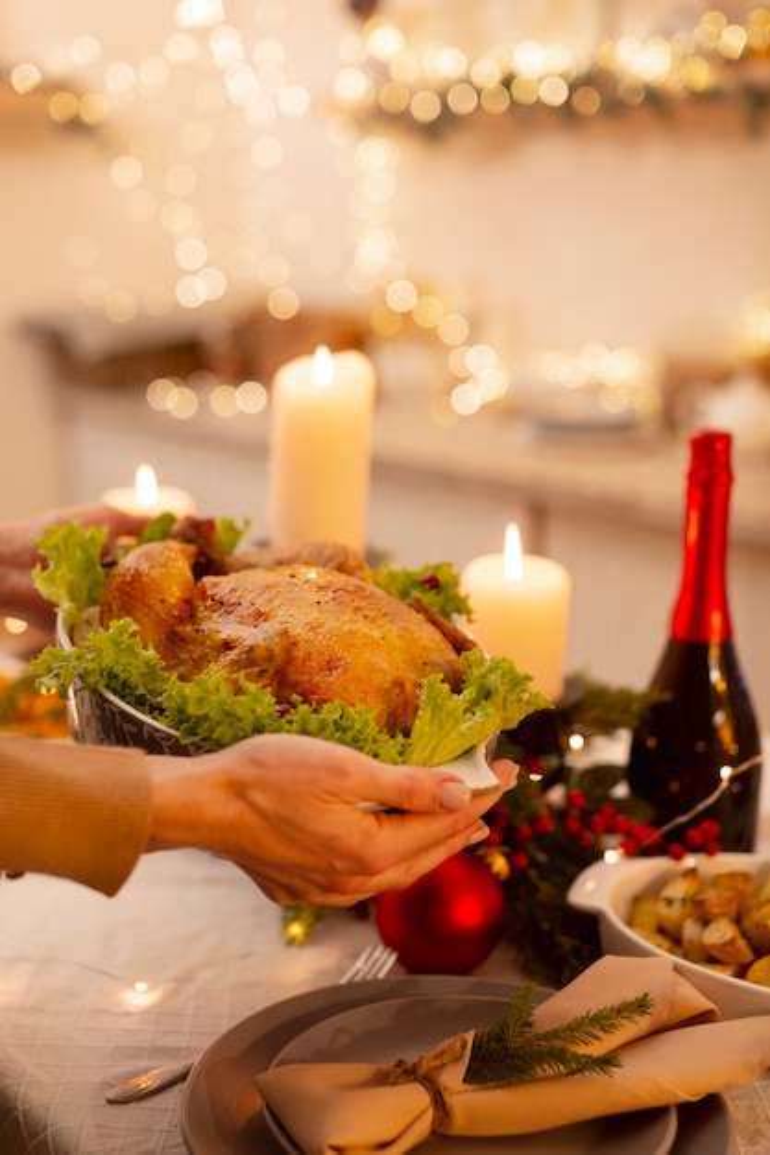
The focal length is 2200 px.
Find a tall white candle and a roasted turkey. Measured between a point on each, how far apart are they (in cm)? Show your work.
Tall white candle: at (322, 449), depth ≈ 163.2 cm
Roasted turkey: at (285, 624), depth ≈ 123.3 cm
Gap across the image ≈ 12.2 cm
Depth gap = 163.2 - 123.3 = 39.9 cm
Straight-line distance = √(gap across the image² + depth gap²) = √(12.2² + 39.9²) = 41.7 cm
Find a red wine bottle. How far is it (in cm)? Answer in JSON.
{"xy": [702, 681], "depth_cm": 151.1}
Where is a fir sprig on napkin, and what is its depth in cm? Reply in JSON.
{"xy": [551, 1045], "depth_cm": 115.3}
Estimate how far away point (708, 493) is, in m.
1.41
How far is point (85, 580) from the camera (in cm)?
139.2
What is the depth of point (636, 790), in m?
1.53
